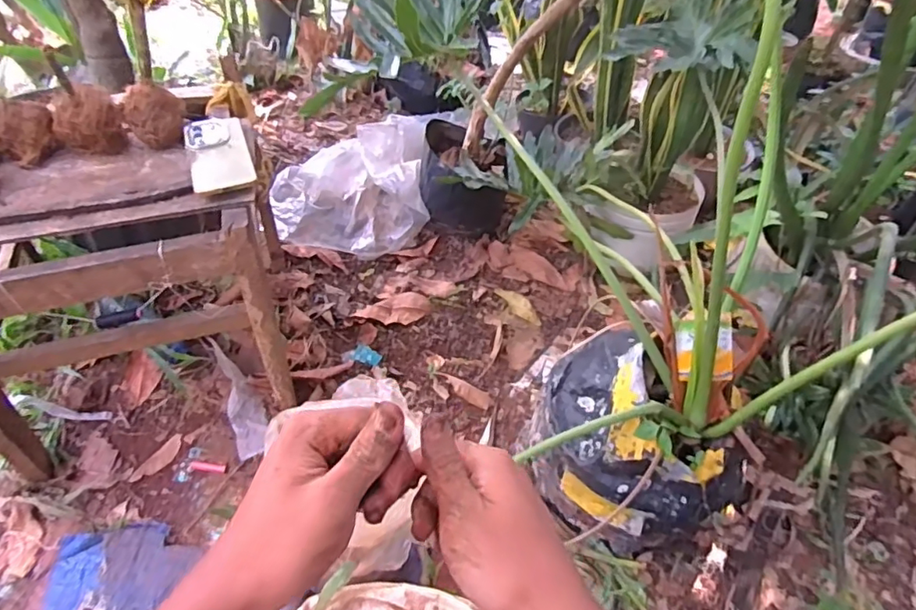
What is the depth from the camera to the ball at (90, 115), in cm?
72.9
